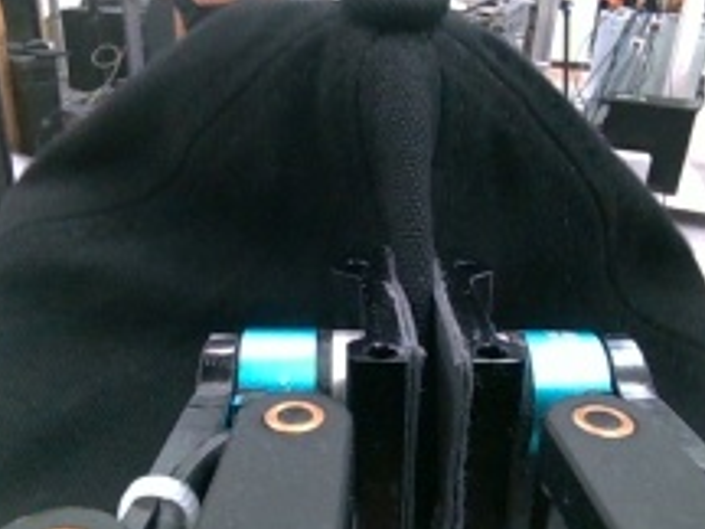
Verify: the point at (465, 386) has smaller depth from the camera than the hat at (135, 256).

yes

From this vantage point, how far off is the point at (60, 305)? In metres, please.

0.137 m

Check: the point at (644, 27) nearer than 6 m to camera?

yes

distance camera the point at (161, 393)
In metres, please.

0.138 m

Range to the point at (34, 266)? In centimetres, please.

13.7 cm

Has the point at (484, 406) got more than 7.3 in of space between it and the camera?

no

